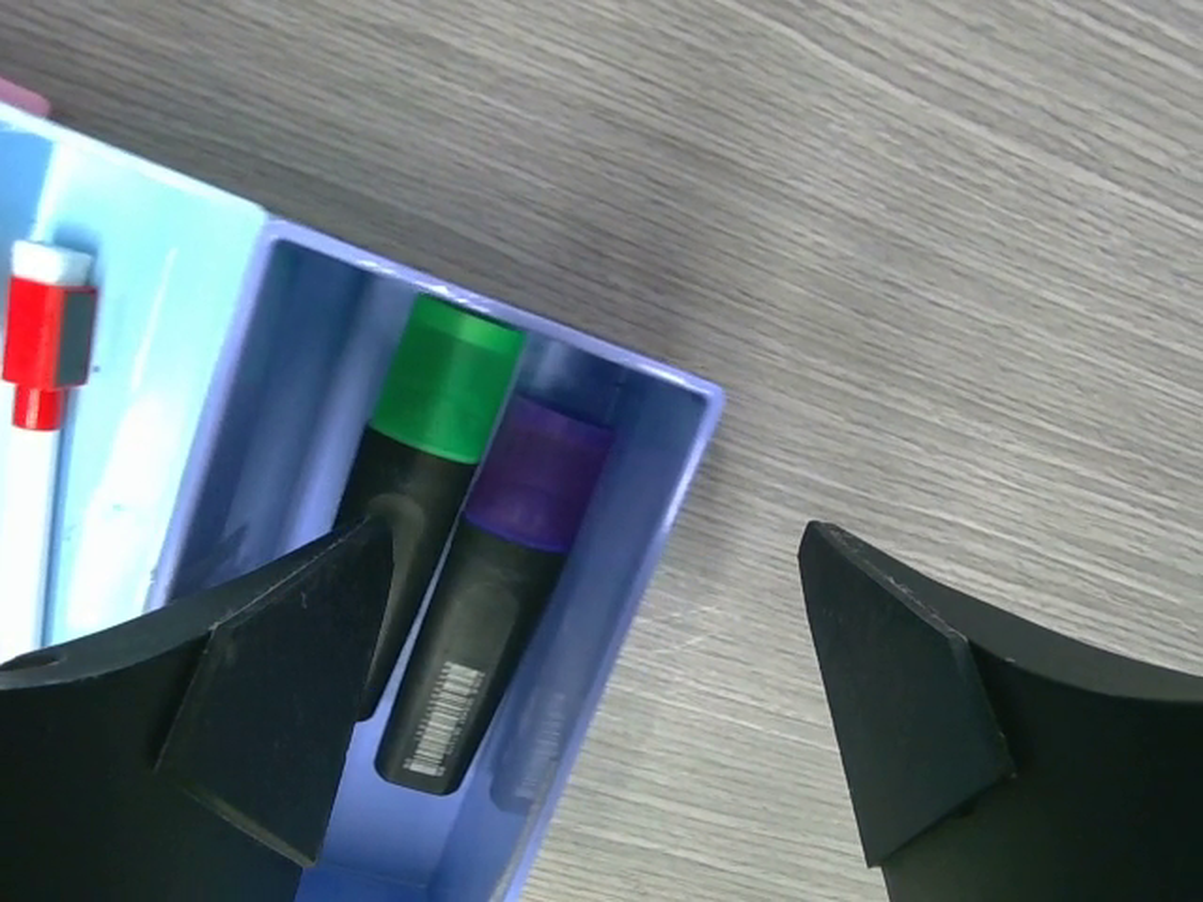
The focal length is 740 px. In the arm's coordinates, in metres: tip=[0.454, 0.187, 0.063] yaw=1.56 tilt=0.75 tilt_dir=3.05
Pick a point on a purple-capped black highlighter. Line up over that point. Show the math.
Purple-capped black highlighter: pixel (536, 480)
Spot straight below the gripper: (590, 539)
Error right in the image ≈ -0.011 m
Error up in the image ≈ 0.010 m
Image right, in the arm's axes = (cos(yaw), sin(yaw)) = (cos(1.56), sin(1.56)) = (0.011, 1.000)
Image up, in the arm's axes = (-sin(yaw), cos(yaw)) = (-1.000, 0.011)
Move = error right × image right + error up × image up = -0.011 × (0.011, 1.000) + 0.010 × (-1.000, 0.011) = (-0.010, -0.011) m
Target = tip + move = (0.454, 0.187) + (-0.010, -0.011) = (0.444, 0.176) m
Length of the move = √((-0.010)² + (-0.011)²) = 0.015 m
Already lined up (within 0.02 m)? 0.015 < 0.02, so yes
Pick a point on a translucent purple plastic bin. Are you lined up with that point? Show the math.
Translucent purple plastic bin: pixel (653, 545)
Spot straight below the gripper: (590, 539)
Error right in the image ≈ 0.009 m
Error up in the image ≈ 0.006 m
Image right, in the arm's axes = (cos(yaw), sin(yaw)) = (cos(1.56), sin(1.56)) = (0.011, 1.000)
Image up, in the arm's axes = (-sin(yaw), cos(yaw)) = (-1.000, 0.011)
Move = error right × image right + error up × image up = 0.009 × (0.011, 1.000) + 0.006 × (-1.000, 0.011) = (-0.006, 0.009) m
Target = tip + move = (0.454, 0.187) + (-0.006, 0.009) = (0.448, 0.196) m
Length of the move = √((-0.006)² + 0.009²) = 0.011 m
Lined up (within 0.02 m)? 0.011 < 0.02, so yes
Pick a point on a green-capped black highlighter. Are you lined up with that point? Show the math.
Green-capped black highlighter: pixel (444, 388)
Spot straight below the gripper: (590, 539)
Error right in the image ≈ -0.030 m
Error up in the image ≈ 0.030 m
Image right, in the arm's axes = (cos(yaw), sin(yaw)) = (cos(1.56), sin(1.56)) = (0.011, 1.000)
Image up, in the arm's axes = (-sin(yaw), cos(yaw)) = (-1.000, 0.011)
Move = error right × image right + error up × image up = -0.030 × (0.011, 1.000) + 0.030 × (-1.000, 0.011) = (-0.030, -0.030) m
Target = tip + move = (0.454, 0.187) + (-0.030, -0.030) = (0.424, 0.157) m
Length of the move = √((-0.030)² + (-0.030)²) = 0.042 m
Lined up (within 0.02 m)? 0.042 ≥ 0.02, so no
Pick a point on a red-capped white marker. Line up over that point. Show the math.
Red-capped white marker: pixel (47, 337)
Spot straight below the gripper: (590, 539)
Error right in the image ≈ -0.119 m
Error up in the image ≈ 0.040 m
Image right, in the arm's axes = (cos(yaw), sin(yaw)) = (cos(1.56), sin(1.56)) = (0.011, 1.000)
Image up, in the arm's axes = (-sin(yaw), cos(yaw)) = (-1.000, 0.011)
Move = error right × image right + error up × image up = -0.119 × (0.011, 1.000) + 0.040 × (-1.000, 0.011) = (-0.041, -0.119) m
Target = tip + move = (0.454, 0.187) + (-0.041, -0.119) = (0.413, 0.068) m
Length of the move = √((-0.041)² + (-0.119)²) = 0.126 m
Already lined up (within 0.02 m)? 0.126 ≥ 0.02, so no
